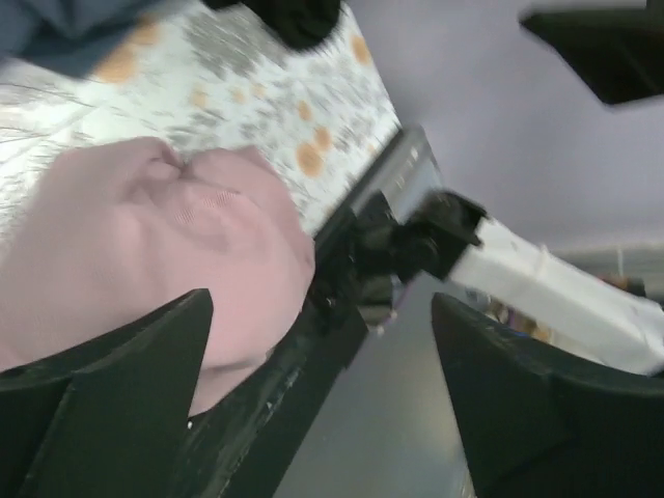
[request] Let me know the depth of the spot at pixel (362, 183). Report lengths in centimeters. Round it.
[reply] 53 cm
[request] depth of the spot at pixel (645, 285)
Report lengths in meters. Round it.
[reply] 0.62 m
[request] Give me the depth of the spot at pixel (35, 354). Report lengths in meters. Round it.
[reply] 0.21 m
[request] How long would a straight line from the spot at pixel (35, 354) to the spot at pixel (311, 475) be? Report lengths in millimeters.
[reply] 300 mm
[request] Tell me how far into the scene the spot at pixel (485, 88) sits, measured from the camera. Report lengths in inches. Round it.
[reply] 23 in
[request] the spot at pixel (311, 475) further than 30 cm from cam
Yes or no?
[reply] Yes
